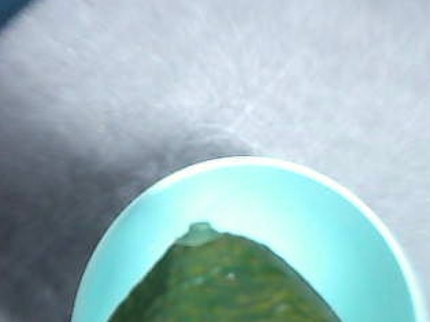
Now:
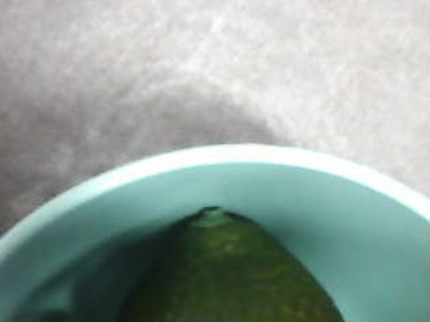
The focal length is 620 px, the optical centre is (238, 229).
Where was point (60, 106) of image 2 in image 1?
[153, 140]
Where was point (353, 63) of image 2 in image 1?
[324, 143]
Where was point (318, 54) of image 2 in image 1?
[304, 134]
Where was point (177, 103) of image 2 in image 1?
[220, 149]
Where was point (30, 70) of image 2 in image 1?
[139, 117]
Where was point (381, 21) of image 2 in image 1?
[342, 121]
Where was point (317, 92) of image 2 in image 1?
[301, 156]
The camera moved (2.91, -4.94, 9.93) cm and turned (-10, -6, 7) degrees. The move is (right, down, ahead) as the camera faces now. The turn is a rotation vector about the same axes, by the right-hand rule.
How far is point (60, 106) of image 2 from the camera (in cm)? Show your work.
Same point in image 1: (153, 140)
Lens distortion: small
With the camera's turn undone = (153, 140) rotated by (10, 6, -7) degrees = (199, 35)
Disparity in x = 199 - 60 = 139 px
Pixels from centre = 199 - 238 = -39 px
Depth = (focal length * move right - pixels from centre * move ahead) / disparity = (620 * 2.91 - (-39) * 9.93) / 139 = (1804.2 - (-387.27)) / 139 = 2191.47 / 139 = 15.8 cm
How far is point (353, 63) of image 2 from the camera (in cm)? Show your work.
Same point in image 1: (324, 143)
Lens distortion: small
With the camera's turn undone = (324, 143) rotated by (10, 6, -7) degrees = (378, 11)
Disparity in y = 11 - 63 = -52 px
Pixels from centre = 11 - 229 = -218 px
Depth = (focal length * move down - pixels from centre * move ahead) / disparity = (620 * (-4.94) - (-218) * 9.93) / (-52) = (-3062.8 - (-2164.74)) / (-52) = -898.06 / (-52) = 17.3 cm
